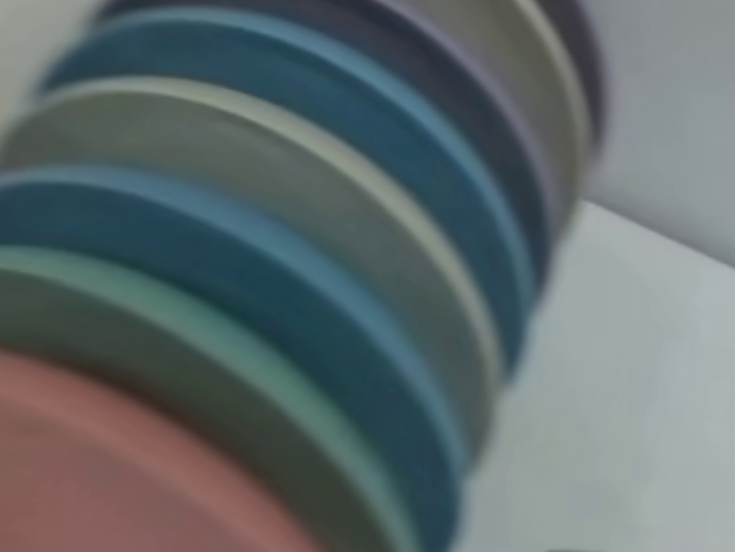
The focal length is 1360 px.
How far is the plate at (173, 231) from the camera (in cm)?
39.8
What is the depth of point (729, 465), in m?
0.632
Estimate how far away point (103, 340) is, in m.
0.367
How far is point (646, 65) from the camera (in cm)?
58.6
